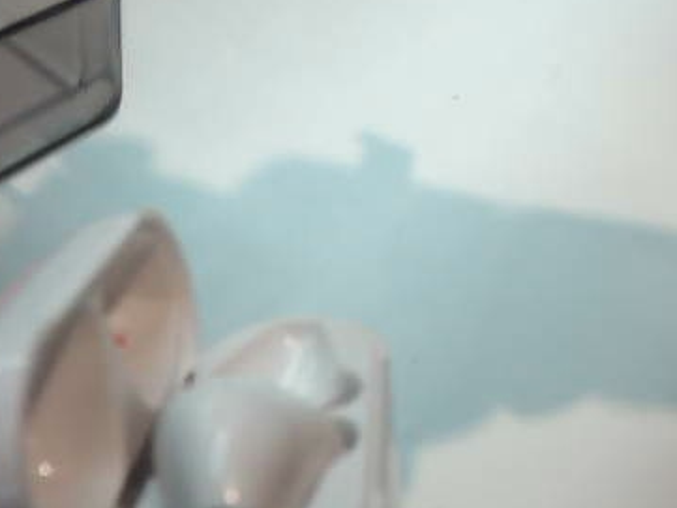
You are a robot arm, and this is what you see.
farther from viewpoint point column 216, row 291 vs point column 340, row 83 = Point column 340, row 83.
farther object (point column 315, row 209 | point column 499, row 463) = Point column 315, row 209.
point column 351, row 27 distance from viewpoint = 34 cm.
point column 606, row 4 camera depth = 38 cm.
